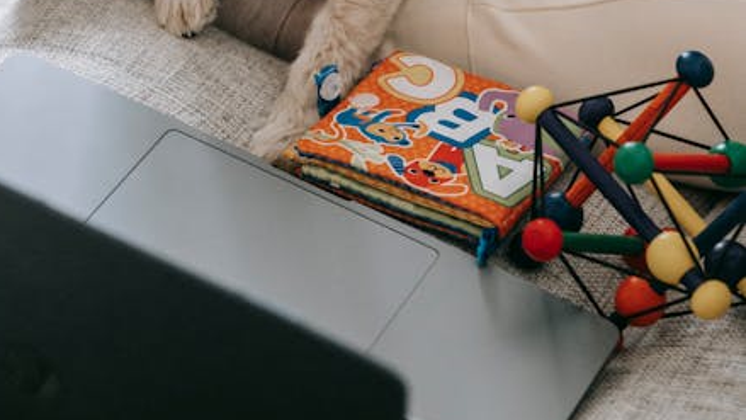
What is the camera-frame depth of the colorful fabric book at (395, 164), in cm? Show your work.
Opposite edges: (319, 119), (528, 214)
True size parallel to the image plane ~ 10.6 cm
Size in the image = sqrt((528 - 319)**2 + (214 - 119)**2) = 230 px
Focal length ~ 2890 px
Distance from the camera = focal length * true size / size in the image = 2890 * 10.6 / 230 = 133.2 cm
